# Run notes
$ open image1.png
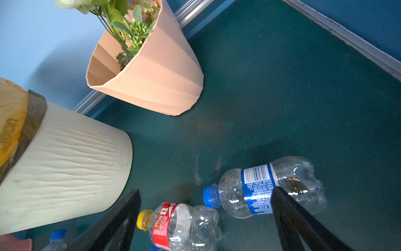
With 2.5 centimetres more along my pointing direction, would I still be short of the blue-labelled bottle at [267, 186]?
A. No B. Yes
B
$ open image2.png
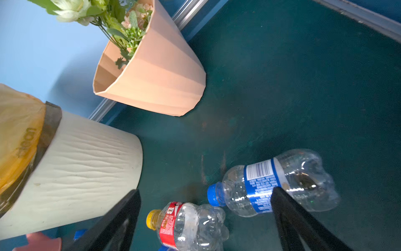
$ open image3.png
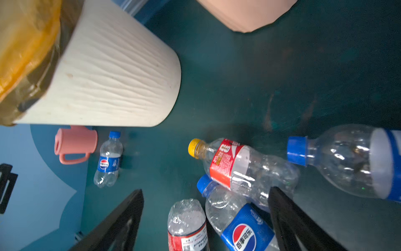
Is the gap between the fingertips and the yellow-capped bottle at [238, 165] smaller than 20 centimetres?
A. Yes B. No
A
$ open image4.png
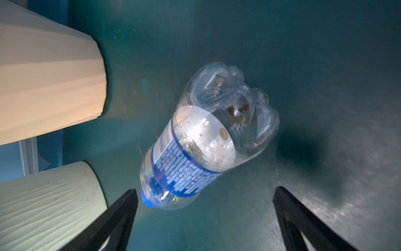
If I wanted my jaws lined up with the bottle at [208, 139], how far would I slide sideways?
0.5 centimetres to the right
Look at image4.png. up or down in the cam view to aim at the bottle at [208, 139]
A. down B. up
B
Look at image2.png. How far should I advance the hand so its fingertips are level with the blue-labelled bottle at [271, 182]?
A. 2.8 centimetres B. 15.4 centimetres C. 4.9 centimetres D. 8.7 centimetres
C
